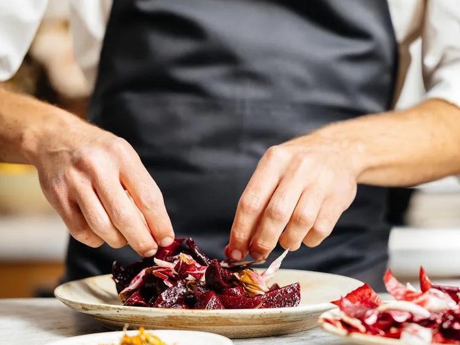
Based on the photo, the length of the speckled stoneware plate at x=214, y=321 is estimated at 26.6 centimeters.
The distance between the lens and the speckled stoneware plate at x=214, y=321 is 107.2 centimeters.
